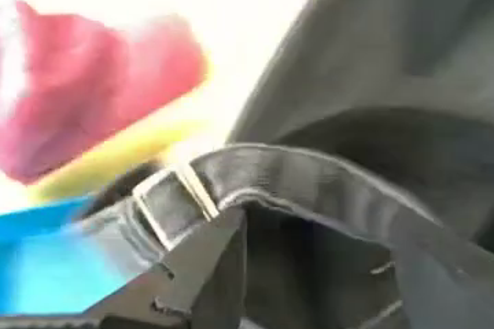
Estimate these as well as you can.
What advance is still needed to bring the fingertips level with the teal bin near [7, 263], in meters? 0.264m
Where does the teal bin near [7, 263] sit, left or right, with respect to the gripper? left
